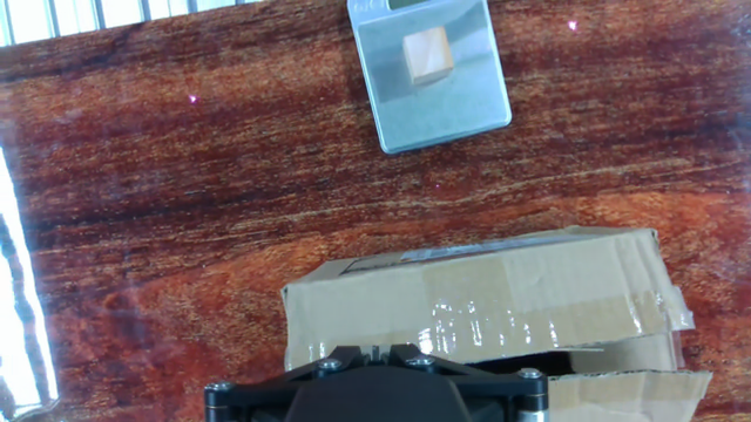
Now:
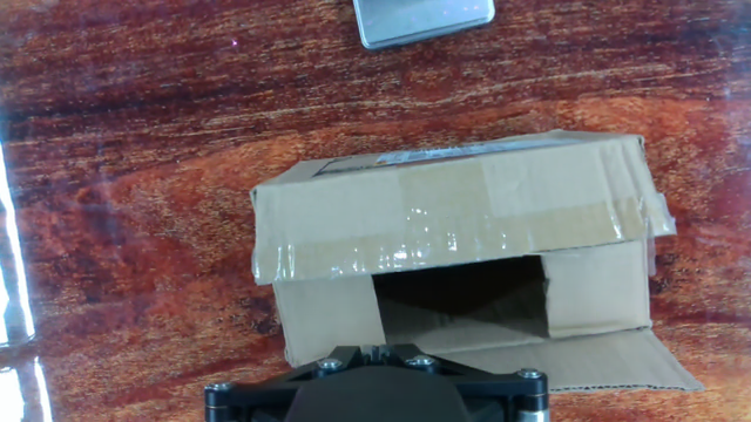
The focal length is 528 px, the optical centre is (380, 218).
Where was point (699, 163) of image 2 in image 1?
[722, 255]
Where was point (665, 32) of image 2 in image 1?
[683, 126]
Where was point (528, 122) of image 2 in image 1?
[549, 219]
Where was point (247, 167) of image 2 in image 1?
[271, 269]
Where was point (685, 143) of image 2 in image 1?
[707, 236]
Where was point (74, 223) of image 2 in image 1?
[103, 328]
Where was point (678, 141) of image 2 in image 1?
[700, 234]
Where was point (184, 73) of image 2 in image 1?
[208, 180]
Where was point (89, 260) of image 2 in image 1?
[119, 365]
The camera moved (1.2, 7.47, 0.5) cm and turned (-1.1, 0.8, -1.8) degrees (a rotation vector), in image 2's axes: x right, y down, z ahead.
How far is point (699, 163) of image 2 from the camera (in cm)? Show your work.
In image 1: (722, 255)
Lens distortion: small
With the camera's turn undone = (722, 255) rotated by (1.1, -0.8, 1.8) degrees = (710, 255)
Parallax in y = 255 - 163 = 92 px
Pixels from centre = 255 - 218 = 37 px
Depth = (focal length * move down - pixels from centre * move ahead) / parallax = (528 * 7.47 - 37 * 0.5) / 92 = (3944.16 - 18.5) / 92 = 3925.66 / 92 = 42.7 cm
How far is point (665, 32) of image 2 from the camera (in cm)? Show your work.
In image 1: (683, 126)
Lens distortion: small
With the camera's turn undone = (683, 126) rotated by (1.1, -0.8, 1.8) degrees = (677, 126)
Parallax in y = 126 - 32 = 94 px
Pixels from centre = 126 - 218 = -92 px
Depth = (focal length * move down - pixels from centre * move ahead) / parallax = (528 * 7.47 - (-92) * 0.5) / 94 = (3944.16 - (-46)) / 94 = 3990.16 / 94 = 42.4 cm
